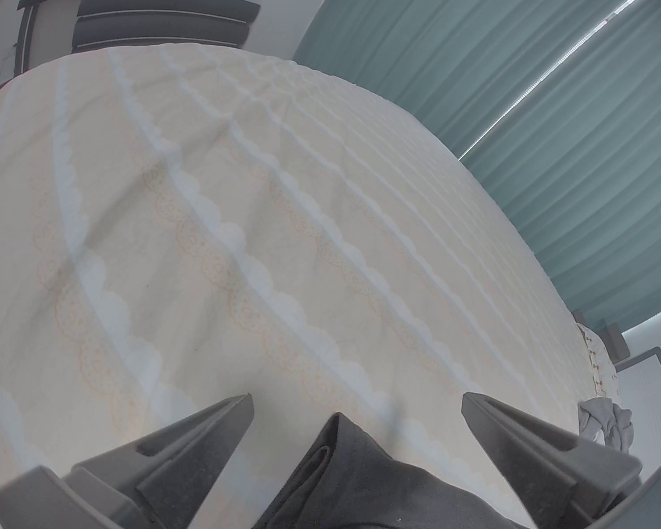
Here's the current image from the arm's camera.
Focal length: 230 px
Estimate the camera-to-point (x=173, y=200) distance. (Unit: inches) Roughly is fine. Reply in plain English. About 5 in from the camera.
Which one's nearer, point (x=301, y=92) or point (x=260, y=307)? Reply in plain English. Point (x=260, y=307).
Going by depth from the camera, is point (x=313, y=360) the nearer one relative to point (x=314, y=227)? Yep
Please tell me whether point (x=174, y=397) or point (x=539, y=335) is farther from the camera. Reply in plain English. The farther one is point (x=539, y=335).
